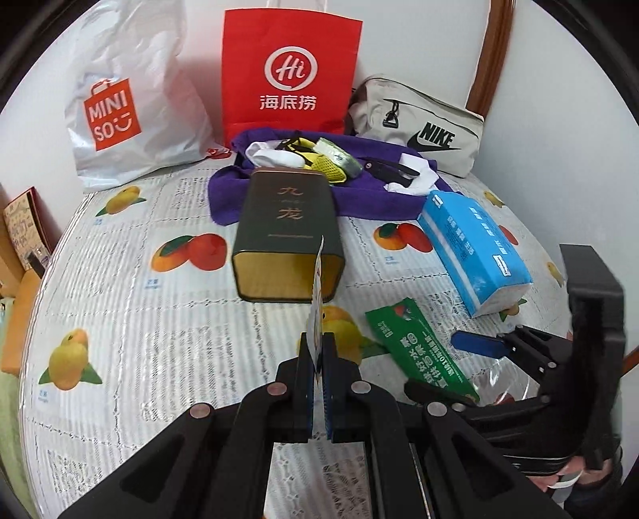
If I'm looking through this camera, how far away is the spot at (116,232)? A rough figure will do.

23 centimetres

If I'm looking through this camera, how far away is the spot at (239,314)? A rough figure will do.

19 centimetres

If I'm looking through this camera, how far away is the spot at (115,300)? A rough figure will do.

18 centimetres

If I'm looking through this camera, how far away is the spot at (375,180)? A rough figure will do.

37 centimetres

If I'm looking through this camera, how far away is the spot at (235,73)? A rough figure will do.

28 centimetres

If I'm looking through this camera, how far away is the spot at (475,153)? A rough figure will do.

45 centimetres

